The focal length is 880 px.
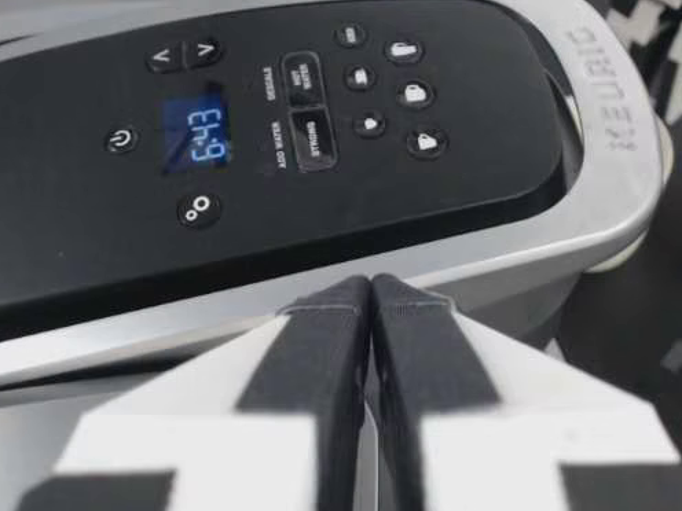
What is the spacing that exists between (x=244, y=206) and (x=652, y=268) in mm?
346

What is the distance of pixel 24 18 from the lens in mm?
263

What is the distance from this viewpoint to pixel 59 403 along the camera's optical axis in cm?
20.6

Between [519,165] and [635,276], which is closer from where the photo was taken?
[519,165]

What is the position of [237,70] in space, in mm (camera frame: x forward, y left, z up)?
(234, 27, 49)

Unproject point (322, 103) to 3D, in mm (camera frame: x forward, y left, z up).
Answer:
(225, 5, 39)

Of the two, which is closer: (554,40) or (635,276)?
(554,40)

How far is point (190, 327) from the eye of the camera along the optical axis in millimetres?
208

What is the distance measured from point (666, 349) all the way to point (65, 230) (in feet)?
1.177

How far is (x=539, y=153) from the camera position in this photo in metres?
0.218

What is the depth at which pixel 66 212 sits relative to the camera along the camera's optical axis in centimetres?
22.2

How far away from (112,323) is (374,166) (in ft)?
0.240

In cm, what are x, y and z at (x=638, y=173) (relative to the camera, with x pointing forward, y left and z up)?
(22.0, -7.6, 2.1)

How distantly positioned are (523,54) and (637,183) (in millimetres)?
46

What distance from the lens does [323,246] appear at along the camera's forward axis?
0.689ft

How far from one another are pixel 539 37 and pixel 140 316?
13.0 cm

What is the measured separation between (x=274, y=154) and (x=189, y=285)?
0.039m

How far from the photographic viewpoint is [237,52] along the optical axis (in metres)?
0.237

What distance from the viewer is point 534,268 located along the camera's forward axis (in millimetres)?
214

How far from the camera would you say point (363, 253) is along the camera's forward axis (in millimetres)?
212
